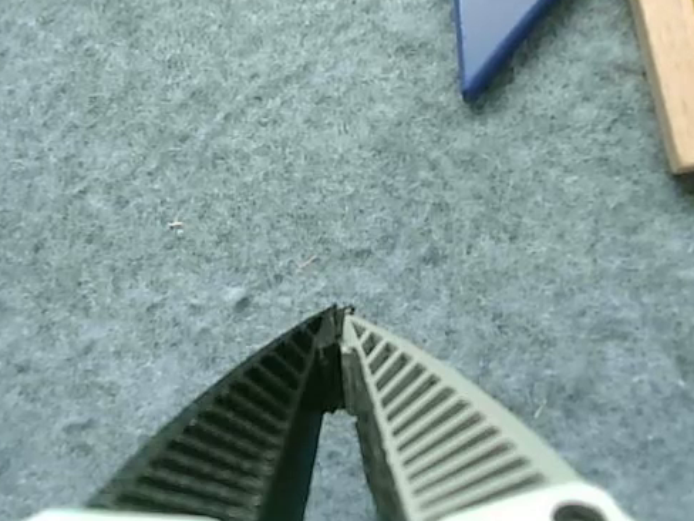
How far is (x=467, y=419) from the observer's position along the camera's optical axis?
0.095m

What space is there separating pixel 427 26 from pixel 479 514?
4.22 inches

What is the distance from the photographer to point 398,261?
0.143 m

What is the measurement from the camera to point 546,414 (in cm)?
13.0

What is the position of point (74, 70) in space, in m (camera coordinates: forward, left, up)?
(0.173, 0.072, 0.050)

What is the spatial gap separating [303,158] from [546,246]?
5.9cm

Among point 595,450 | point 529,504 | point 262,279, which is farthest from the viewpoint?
point 262,279

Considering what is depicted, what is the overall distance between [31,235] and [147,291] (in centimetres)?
3.8

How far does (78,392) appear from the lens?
0.166 m

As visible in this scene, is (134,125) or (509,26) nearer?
(509,26)

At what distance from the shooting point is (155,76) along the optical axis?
165 mm

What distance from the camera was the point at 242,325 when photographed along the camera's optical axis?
0.504ft

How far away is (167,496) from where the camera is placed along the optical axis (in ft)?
0.280

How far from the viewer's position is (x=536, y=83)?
0.447 feet

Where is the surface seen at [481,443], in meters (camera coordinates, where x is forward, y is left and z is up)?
(0.091, -0.019, -0.026)

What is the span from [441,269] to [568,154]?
0.036 m

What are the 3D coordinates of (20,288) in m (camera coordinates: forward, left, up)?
(0.173, 0.085, -0.007)

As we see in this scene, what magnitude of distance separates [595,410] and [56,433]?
129 mm

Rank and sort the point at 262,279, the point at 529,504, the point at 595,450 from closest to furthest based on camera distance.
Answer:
the point at 529,504 < the point at 595,450 < the point at 262,279

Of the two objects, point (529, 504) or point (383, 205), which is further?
point (383, 205)

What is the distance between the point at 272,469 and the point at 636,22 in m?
0.111

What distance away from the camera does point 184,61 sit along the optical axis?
0.534ft

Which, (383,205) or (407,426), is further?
(383,205)
